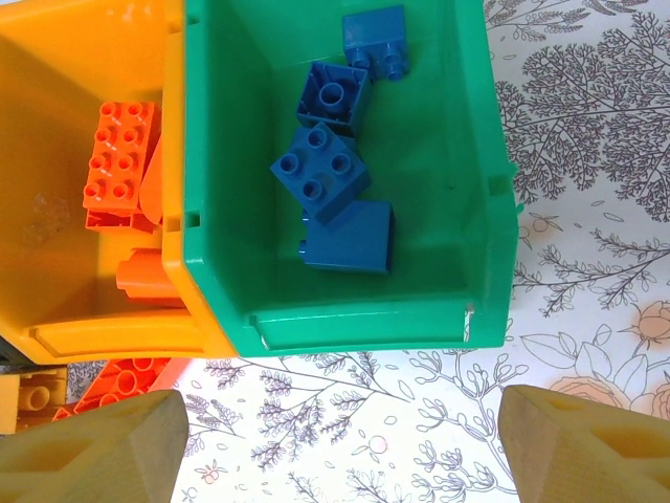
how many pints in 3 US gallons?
24 pints

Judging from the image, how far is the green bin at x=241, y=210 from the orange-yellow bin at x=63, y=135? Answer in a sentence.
The vector from the green bin at x=241, y=210 to the orange-yellow bin at x=63, y=135 has a length of 0.136 m.

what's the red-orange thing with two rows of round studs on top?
a toy building brick

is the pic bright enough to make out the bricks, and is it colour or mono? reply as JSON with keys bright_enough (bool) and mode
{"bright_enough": true, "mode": "colour"}

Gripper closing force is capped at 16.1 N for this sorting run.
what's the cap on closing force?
16.1 N

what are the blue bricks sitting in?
the green bin

